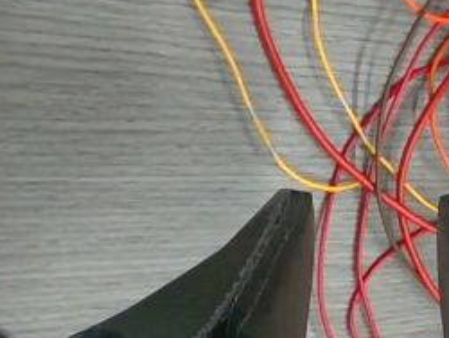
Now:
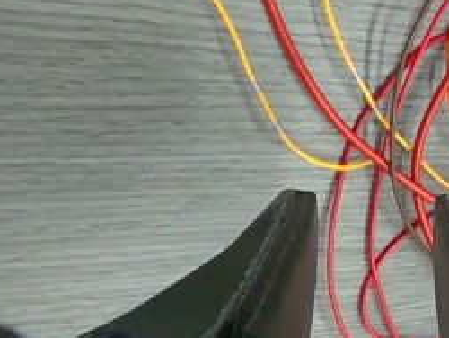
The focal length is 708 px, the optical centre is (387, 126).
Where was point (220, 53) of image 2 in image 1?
[220, 82]
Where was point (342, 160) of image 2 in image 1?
[331, 182]
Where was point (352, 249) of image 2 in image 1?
[341, 265]
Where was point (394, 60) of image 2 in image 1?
[380, 90]
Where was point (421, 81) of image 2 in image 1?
[404, 110]
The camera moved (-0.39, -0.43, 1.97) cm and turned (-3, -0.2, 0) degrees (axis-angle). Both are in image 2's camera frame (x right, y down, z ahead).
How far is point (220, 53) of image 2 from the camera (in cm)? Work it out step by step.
In image 1: (220, 82)
Lens distortion: small
Corrected for the turn = (220, 82) rotated by (3, 0.2, 0) degrees = (222, 45)
Shift in y = 45 − 53 = -8 px, too small to triangulate
Depth by eye ≈ 20.4 cm
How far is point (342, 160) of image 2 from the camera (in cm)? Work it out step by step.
In image 1: (331, 182)
Lens distortion: small
Corrected for the turn = (331, 182) rotated by (3, 0.2, 0) degrees = (334, 145)
Shift in y = 145 − 160 = -15 px
Pixels from centre = 145 − 126 = 19 px
Depth = (focal length × move down − pixels from centre × move ahead) / shift = (708 × (-0.43) − 19 × 1.97) / (-15) = (-304.44 − 37.43) / (-15) = -341.87 / (-15) = 22.8 cm
